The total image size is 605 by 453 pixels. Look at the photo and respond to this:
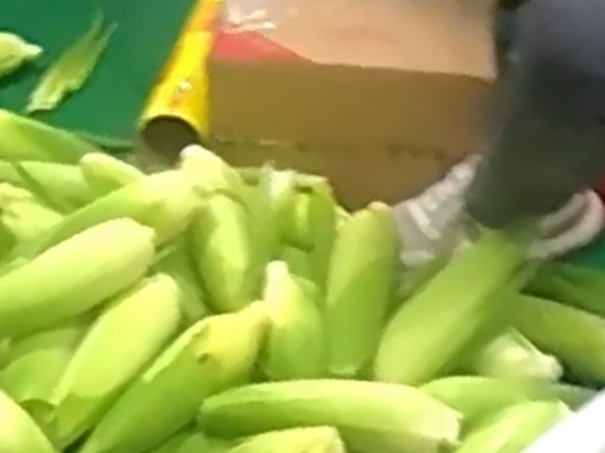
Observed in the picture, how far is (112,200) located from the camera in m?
1.080

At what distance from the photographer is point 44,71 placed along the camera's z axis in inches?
60.40

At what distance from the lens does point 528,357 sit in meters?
1.051

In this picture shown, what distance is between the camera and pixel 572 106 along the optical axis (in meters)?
0.817

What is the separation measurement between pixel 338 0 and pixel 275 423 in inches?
22.20

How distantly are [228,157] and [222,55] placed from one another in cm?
12.2

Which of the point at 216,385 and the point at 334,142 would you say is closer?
the point at 216,385

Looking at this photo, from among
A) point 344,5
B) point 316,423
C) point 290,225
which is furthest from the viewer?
point 344,5

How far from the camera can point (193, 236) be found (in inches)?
43.15

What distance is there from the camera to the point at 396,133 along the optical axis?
1.231 m

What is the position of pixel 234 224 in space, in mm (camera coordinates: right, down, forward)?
(-70, -2, 1134)

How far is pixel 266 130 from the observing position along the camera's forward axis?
1.242 m

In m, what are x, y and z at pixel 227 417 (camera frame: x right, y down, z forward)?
(-0.066, 0.168, 0.962)

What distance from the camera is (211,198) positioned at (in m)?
1.128

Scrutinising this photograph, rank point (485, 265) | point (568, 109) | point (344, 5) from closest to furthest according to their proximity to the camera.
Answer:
point (568, 109) → point (485, 265) → point (344, 5)

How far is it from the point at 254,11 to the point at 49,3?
23.20 inches

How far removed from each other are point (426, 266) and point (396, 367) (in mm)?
174

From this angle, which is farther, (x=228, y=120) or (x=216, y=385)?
(x=228, y=120)

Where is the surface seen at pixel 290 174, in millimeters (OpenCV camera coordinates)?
(-14, -58, 1242)

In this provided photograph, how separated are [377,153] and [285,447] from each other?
435 millimetres

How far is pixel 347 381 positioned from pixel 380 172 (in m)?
0.351

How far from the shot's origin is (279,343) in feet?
3.519

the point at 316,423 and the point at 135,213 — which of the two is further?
the point at 135,213
